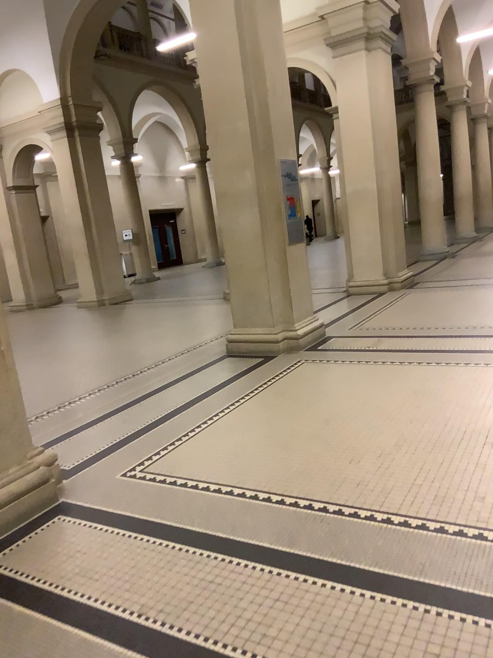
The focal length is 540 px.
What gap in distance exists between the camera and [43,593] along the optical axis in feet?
7.61

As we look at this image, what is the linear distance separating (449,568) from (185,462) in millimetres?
1757

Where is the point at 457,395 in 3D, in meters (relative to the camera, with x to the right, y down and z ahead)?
(1.54, 0.54, 3.96)

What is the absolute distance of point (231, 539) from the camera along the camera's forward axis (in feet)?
8.30

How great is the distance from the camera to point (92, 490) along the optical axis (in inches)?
126

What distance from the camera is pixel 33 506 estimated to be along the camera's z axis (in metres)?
3.03

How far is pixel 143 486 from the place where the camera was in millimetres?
3195

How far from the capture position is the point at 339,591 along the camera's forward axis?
2.09 meters

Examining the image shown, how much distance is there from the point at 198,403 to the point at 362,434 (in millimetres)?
1546

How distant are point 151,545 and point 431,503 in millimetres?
1344

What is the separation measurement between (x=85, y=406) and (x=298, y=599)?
3.19 metres

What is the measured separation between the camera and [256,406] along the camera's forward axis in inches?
170

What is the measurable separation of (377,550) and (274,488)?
77 centimetres

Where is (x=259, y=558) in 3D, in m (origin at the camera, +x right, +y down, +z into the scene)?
(0.06, 1.02, 2.37)

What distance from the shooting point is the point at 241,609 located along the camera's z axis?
2.07 m

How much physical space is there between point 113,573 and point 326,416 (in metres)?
1.97

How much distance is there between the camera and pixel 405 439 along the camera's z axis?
336cm

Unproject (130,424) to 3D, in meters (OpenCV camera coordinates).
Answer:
(-0.89, 0.80, 4.25)
